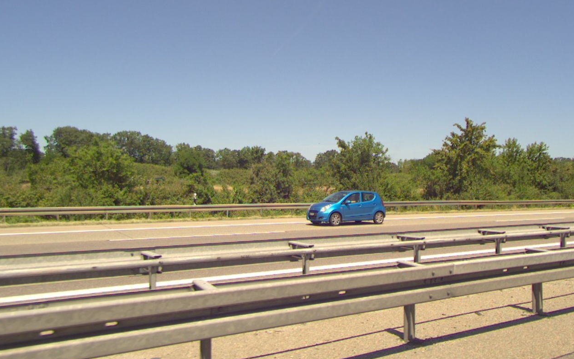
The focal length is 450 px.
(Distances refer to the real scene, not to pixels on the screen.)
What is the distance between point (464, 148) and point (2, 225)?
1258 inches

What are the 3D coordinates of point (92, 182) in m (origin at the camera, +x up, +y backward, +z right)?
(-0.17, -24.56, -10.60)

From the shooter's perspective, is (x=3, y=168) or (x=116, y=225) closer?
(x=116, y=225)

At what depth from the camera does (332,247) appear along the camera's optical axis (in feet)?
19.8

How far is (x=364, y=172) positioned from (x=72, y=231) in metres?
20.6

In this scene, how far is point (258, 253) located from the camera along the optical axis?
5.52 metres

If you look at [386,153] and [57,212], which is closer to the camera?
[57,212]

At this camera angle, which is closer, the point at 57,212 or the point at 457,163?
the point at 57,212

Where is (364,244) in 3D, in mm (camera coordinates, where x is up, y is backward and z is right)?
(-866, -6269, 1076)

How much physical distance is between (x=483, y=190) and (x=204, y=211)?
23753mm

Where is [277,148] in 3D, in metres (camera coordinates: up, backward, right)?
(1.95, -29.62, -0.65)

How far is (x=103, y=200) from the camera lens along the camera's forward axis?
76.5 ft

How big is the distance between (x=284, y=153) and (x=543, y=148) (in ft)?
94.6

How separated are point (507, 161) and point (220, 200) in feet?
114

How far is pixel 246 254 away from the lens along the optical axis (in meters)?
5.40

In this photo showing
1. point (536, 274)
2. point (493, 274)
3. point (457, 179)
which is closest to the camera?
point (493, 274)

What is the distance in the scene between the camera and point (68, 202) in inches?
873

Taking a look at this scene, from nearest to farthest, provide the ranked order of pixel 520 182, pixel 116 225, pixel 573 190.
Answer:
pixel 116 225 → pixel 520 182 → pixel 573 190

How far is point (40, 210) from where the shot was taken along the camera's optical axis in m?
19.2

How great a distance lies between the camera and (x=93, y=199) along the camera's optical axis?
75.3ft

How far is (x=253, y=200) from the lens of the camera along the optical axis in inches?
956

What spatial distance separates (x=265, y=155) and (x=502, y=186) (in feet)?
76.7

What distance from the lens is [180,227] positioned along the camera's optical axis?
16.3 metres
